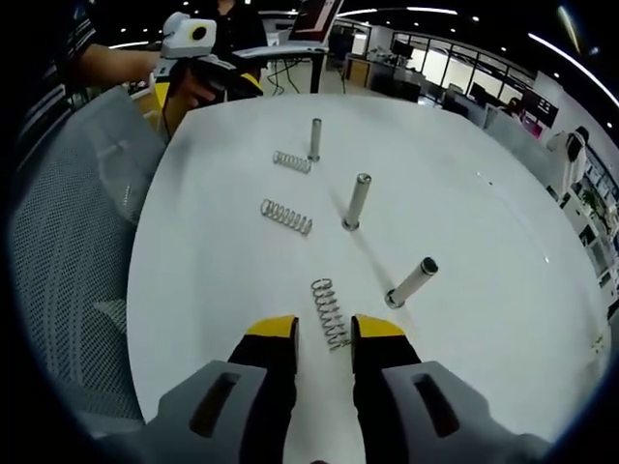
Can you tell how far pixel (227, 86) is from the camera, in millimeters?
Pixel (227, 86) sits about 226 millimeters away.
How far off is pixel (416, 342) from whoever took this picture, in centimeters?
Its depth is about 12.6 centimeters.
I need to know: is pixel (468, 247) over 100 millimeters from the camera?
yes
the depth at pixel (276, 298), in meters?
Close to 0.143 meters.
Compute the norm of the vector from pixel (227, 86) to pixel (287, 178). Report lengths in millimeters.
Roughly 177 millimeters in a straight line.
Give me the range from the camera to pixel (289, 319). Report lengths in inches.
Its depth is about 4.0 inches.
